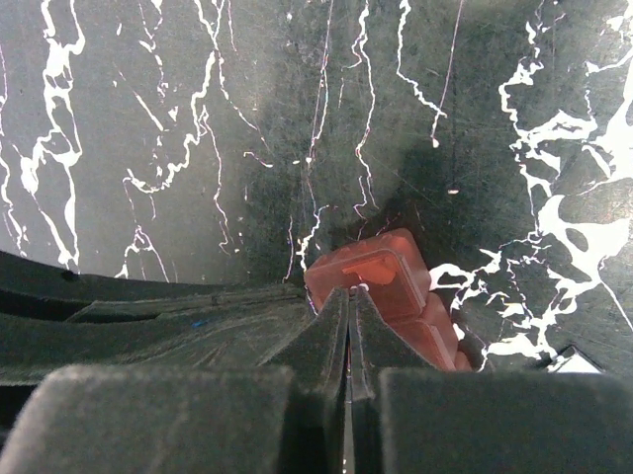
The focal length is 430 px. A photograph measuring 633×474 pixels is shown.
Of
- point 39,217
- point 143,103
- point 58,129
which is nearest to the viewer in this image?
point 143,103

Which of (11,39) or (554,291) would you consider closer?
(554,291)

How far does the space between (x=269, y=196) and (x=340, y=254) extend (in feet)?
0.135

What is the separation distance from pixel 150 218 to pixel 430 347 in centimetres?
14.4

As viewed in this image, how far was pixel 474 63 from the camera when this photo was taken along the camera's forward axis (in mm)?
125

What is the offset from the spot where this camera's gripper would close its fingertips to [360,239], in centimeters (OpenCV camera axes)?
(0.6, -2.0, 1.9)

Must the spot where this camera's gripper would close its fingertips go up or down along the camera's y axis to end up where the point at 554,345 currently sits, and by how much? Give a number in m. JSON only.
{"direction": "down", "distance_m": 0.020}

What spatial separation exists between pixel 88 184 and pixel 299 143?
0.396ft

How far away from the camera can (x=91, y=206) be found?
22.7 centimetres

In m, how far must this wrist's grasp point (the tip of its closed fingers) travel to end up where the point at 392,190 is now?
0.041

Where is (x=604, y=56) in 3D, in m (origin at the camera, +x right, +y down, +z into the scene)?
(0.079, -0.049, 0.110)

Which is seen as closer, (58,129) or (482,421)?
(482,421)

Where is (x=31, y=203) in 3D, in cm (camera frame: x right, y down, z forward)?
(-15.5, -1.8, 24.7)

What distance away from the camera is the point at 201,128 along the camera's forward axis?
17.7cm

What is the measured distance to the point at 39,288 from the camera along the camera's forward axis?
0.124m

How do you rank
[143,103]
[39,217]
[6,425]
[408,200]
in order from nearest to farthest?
[6,425], [408,200], [143,103], [39,217]

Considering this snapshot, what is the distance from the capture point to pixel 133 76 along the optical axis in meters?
0.180

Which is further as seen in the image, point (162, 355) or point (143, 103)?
point (143, 103)

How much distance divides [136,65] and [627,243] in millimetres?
190

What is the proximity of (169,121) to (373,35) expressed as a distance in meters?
0.093

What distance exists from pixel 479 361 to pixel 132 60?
18.5 cm

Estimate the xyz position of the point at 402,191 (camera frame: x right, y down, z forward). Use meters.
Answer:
(0.031, -0.016, 0.152)

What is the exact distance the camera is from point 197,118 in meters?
0.176

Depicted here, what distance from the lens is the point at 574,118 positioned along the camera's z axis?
119 mm

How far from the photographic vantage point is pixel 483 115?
13.0 cm

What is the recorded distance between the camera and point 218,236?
199 millimetres

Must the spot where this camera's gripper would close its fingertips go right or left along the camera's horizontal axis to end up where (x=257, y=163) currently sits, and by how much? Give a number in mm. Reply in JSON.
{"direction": "left", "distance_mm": 35}
